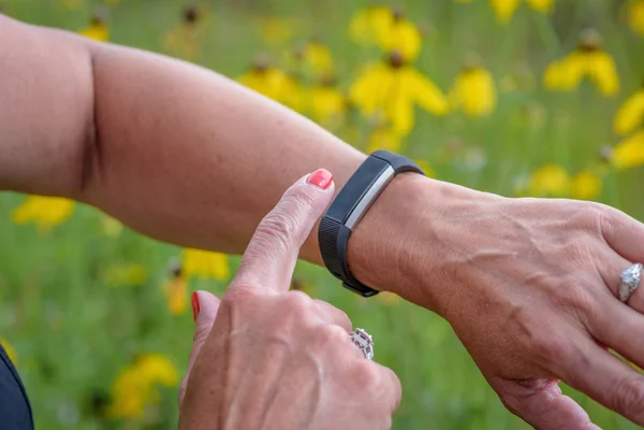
What's the end-to-end length of the diamond ring located at x=629, y=282? In meters, please. Return JSON.
=> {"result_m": 0.019}
How far should the jaws open to grab the black watch band located at x=355, y=212? In meters, please. Return JSON.
=> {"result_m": 0.017}
I'm curious how long the black watch band located at x=355, y=212 is. In meters, please. Return JSON.
=> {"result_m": 0.066}
